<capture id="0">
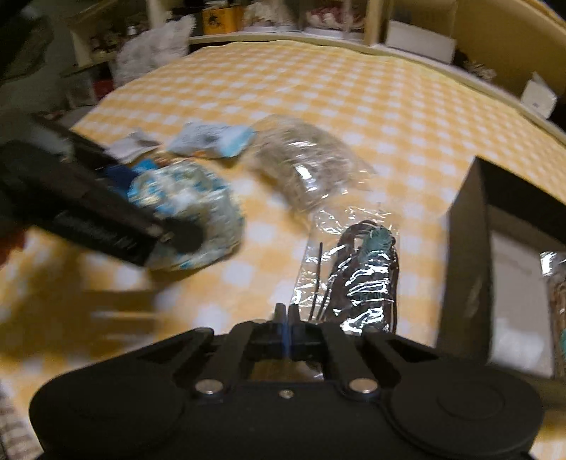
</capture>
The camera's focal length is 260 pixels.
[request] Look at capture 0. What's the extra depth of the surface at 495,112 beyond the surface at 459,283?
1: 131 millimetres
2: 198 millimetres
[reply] 2
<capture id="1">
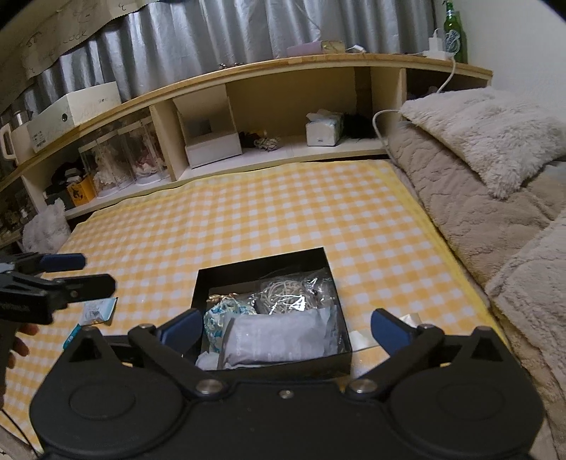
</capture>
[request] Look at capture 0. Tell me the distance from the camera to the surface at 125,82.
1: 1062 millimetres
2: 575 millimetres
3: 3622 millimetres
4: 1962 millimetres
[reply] 2
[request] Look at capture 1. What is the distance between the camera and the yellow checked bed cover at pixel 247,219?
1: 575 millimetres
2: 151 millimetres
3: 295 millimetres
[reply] 1
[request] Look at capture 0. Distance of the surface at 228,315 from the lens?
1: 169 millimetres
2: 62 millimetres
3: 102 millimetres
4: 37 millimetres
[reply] 1
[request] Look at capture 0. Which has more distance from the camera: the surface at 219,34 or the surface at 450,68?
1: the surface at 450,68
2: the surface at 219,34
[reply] 2
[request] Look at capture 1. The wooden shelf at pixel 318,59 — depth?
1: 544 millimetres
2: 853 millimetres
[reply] 1
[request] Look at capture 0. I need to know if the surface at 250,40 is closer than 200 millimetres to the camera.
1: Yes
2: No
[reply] 2
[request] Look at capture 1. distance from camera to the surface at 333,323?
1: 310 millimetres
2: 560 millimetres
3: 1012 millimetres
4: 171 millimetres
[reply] 1
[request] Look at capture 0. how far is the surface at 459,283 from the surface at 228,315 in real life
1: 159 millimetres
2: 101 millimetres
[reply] 1
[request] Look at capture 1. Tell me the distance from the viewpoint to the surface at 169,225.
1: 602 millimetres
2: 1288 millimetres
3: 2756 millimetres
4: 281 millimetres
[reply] 1
